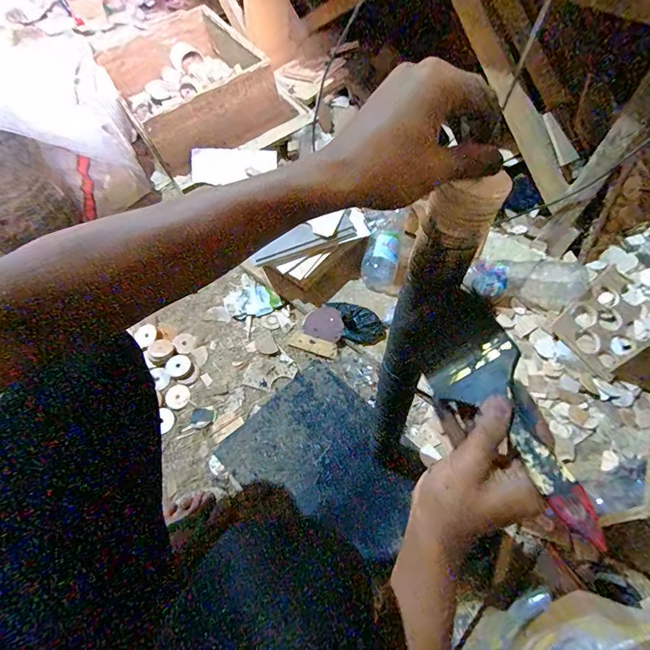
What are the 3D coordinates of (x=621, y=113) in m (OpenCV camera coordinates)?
(0.617, -0.440, 0.804)

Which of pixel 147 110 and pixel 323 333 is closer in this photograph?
pixel 323 333

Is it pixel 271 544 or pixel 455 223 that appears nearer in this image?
pixel 455 223

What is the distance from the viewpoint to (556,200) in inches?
38.11

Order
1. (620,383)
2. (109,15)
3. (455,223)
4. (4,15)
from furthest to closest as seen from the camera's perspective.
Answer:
(109,15)
(4,15)
(620,383)
(455,223)

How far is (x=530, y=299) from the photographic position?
952 millimetres

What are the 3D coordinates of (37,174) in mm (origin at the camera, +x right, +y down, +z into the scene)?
(-677, -354, 910)

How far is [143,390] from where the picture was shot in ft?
1.418

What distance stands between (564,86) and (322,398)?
85.8cm

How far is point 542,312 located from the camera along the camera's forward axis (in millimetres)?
937

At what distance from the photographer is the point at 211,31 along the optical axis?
1.314 m

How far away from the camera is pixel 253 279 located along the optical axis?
0.965 metres

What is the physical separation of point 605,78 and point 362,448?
35.47 inches

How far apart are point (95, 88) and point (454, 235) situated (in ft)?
4.327

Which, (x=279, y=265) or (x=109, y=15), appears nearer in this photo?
(x=279, y=265)

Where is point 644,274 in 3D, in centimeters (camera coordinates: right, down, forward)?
(77.2, -12.2, 93.2)

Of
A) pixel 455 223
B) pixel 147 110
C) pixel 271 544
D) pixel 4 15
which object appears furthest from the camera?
pixel 4 15

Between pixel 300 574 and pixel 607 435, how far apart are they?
712 millimetres

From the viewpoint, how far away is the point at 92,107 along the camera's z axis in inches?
44.59

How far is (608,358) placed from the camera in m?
0.854

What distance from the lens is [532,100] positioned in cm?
89.2

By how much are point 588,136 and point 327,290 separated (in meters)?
0.681

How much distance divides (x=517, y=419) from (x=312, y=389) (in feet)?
1.876
